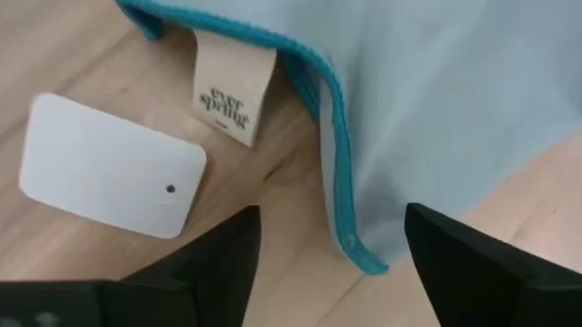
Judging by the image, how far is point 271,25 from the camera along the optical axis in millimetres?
104

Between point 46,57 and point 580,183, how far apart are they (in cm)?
22.9

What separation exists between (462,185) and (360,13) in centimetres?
8.0

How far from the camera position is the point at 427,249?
0.09 m

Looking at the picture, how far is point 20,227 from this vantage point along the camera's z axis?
0.10 metres

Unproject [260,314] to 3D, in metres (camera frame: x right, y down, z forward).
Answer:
(-0.011, 0.056, 0.117)

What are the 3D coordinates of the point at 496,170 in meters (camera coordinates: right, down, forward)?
(0.088, 0.003, 0.131)

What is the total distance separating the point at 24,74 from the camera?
4.01 inches

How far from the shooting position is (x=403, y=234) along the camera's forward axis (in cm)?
12.2

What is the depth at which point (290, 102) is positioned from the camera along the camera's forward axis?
0.12 m

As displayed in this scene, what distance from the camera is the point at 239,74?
0.10 metres

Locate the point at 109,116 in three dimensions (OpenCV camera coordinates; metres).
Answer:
(-0.059, -0.015, 0.105)

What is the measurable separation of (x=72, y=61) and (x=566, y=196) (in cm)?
21.4

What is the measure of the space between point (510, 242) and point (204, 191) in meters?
0.14

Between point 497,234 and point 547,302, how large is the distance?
0.10 metres

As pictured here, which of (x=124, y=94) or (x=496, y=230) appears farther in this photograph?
(x=496, y=230)

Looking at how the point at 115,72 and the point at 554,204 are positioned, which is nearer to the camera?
the point at 115,72

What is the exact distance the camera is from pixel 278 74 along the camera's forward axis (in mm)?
118

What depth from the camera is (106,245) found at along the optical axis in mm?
107

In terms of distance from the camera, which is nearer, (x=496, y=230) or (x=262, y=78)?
(x=262, y=78)

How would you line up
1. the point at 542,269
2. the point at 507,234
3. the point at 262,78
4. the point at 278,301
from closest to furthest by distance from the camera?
1. the point at 542,269
2. the point at 262,78
3. the point at 278,301
4. the point at 507,234

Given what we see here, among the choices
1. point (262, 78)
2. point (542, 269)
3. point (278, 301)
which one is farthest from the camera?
point (278, 301)

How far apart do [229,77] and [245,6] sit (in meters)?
0.03
